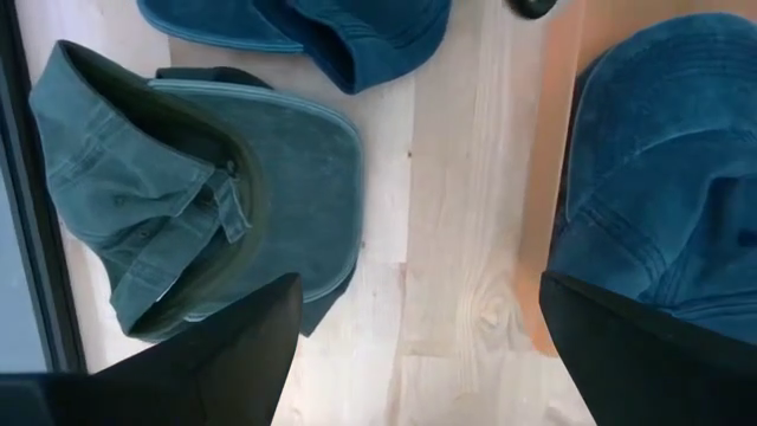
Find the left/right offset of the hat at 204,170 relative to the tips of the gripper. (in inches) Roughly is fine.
5 inches left
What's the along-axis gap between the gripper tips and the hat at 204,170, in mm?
132 millimetres
